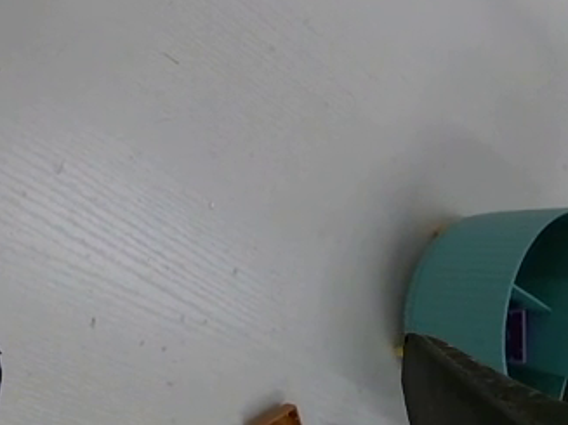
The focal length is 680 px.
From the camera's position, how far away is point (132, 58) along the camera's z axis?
360 mm

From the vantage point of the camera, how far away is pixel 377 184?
0.46 metres

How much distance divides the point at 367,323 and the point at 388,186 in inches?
3.66

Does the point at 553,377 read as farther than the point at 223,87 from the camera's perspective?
Yes

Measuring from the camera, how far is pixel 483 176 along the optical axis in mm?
525

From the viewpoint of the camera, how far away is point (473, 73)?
52.1 cm

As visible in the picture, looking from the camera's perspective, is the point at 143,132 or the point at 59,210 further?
the point at 143,132

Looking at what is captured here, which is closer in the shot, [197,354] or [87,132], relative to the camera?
[87,132]

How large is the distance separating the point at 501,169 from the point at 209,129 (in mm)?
256

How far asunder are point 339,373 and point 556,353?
12.9cm

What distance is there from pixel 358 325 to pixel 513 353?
0.311 ft

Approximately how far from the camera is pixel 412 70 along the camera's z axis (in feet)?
1.59

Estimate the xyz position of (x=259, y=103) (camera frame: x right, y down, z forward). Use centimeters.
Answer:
(-1.5, -6.4, 40.7)

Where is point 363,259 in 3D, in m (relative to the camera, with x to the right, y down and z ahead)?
(0.052, 0.031, 0.452)

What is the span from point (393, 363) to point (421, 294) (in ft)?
0.18

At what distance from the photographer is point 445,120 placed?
0.50 meters

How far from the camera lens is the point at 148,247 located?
14.17 inches

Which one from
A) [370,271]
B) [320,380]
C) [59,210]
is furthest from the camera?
[370,271]

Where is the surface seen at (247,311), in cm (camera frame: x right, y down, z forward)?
(-2.2, 5.8, 39.6)

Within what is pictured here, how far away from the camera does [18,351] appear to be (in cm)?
31.6

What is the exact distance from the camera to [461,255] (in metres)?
0.43

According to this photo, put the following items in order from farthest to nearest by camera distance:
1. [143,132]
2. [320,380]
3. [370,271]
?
[370,271]
[320,380]
[143,132]

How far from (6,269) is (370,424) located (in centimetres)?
26.1
